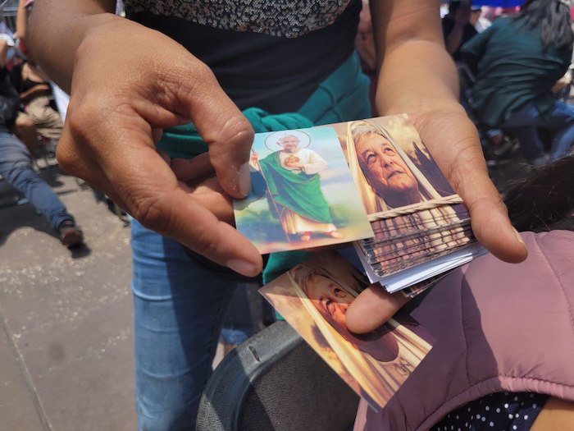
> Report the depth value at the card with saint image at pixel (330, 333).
35.5 cm
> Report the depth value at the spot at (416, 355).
35.4 cm
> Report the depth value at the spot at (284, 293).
36.7 cm
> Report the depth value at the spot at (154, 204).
33.3 cm
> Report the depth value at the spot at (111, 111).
33.8 cm
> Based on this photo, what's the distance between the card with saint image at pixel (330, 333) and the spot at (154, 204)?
10.5 cm
